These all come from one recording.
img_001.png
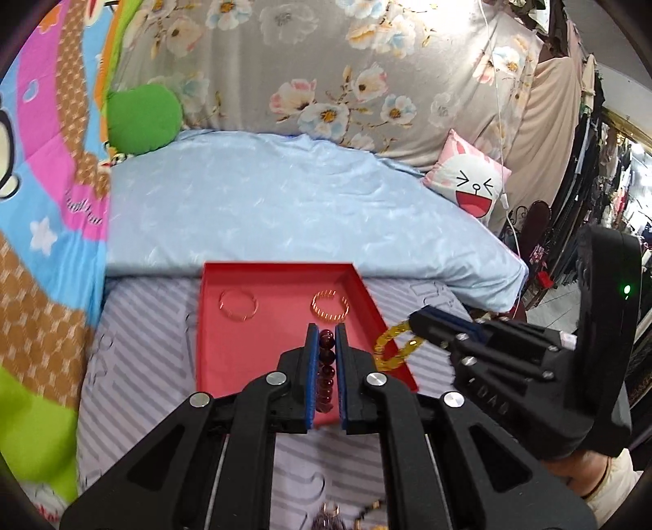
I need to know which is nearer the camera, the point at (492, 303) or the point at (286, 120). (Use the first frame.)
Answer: the point at (492, 303)
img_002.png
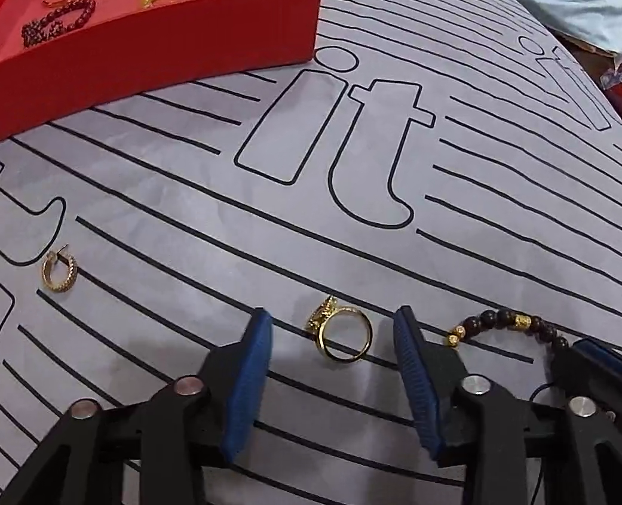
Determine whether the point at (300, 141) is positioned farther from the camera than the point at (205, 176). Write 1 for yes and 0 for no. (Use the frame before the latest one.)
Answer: 1
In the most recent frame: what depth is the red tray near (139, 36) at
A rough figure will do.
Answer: about 0.13 m
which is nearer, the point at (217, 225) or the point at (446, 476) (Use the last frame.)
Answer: the point at (446, 476)
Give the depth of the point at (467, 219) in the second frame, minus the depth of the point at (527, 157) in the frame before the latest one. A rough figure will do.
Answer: -0.79 m
